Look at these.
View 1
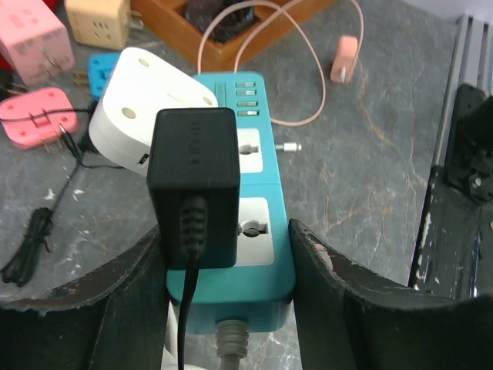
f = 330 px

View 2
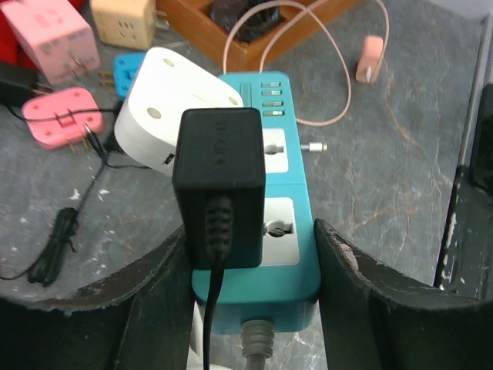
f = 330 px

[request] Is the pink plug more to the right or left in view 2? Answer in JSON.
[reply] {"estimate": "left"}
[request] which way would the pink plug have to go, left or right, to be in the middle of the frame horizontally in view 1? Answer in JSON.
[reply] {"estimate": "right"}
